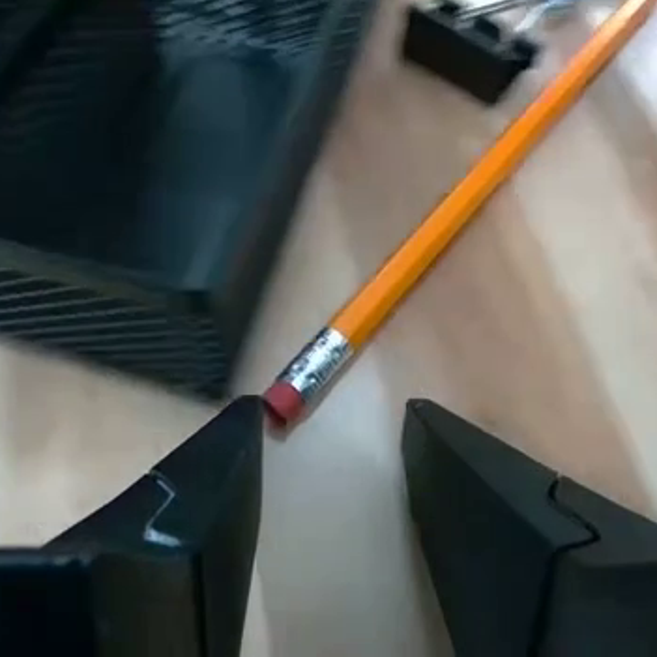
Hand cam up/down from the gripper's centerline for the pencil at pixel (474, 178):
up
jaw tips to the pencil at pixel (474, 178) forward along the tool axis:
0.038 meters
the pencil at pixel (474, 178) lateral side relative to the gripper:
right
